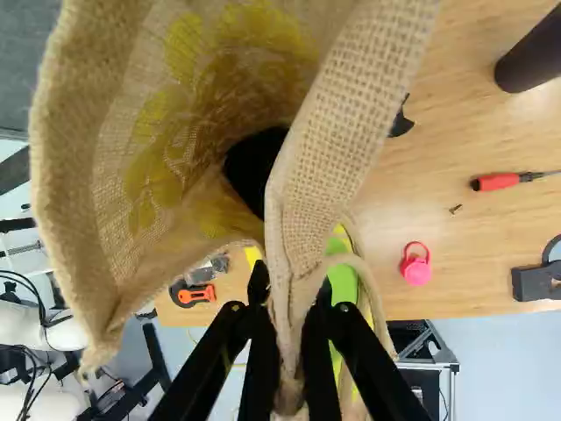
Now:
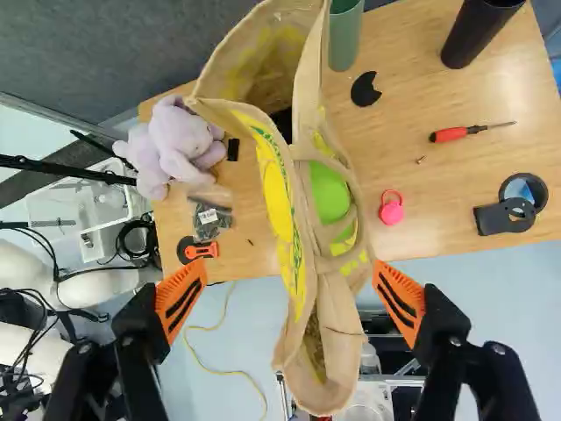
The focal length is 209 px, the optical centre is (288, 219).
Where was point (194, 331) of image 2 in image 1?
[196, 329]
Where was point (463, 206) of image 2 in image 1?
[500, 266]
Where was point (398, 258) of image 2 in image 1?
[419, 317]
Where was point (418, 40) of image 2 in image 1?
[466, 49]
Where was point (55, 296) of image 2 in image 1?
[44, 340]
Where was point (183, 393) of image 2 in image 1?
hidden
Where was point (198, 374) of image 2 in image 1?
hidden
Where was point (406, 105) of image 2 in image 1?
[443, 138]
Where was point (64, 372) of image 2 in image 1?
on the gripper
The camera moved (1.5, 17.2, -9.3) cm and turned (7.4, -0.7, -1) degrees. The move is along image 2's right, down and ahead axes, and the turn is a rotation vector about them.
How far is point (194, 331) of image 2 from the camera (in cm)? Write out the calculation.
In image 1: (196, 329)
Lens distortion: small
Without the rotation = (196, 329) rotated by (-7.4, 0.7, 1) degrees = (189, 364)
Shift in y = 364 - 331 = 33 px
Pixels from centre = 364 - 219 = 145 px
Depth = (focal length × move down - pixels from centre × move ahead) / shift = (209 × 17.2 - 145 × (-9.3)) / 33 = (3594.8 - (-1348.5)) / 33 = 4943.3 / 33 = 149.8 cm
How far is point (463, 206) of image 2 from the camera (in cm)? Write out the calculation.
In image 1: (500, 266)
Lens distortion: too large to triangulate
Depth ≈ 45.6 cm
